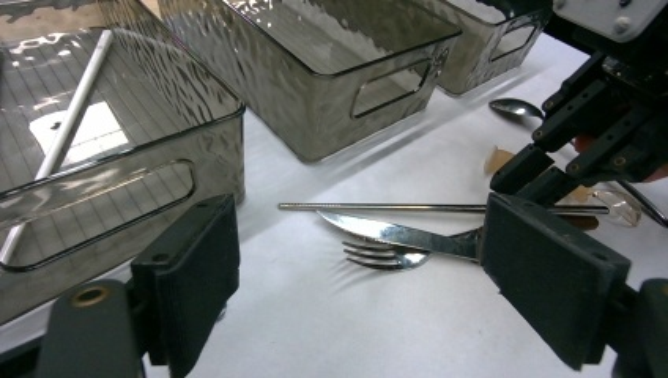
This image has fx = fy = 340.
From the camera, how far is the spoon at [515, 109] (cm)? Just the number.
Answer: 34.0
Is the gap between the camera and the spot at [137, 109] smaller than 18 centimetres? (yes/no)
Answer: No
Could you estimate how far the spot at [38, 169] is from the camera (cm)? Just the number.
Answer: 21.6
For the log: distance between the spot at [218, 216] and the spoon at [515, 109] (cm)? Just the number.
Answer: 34.2
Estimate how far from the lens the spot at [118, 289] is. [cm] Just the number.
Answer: 6.3
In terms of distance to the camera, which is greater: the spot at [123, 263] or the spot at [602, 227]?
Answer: spot at [602, 227]
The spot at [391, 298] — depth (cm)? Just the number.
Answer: 20.0
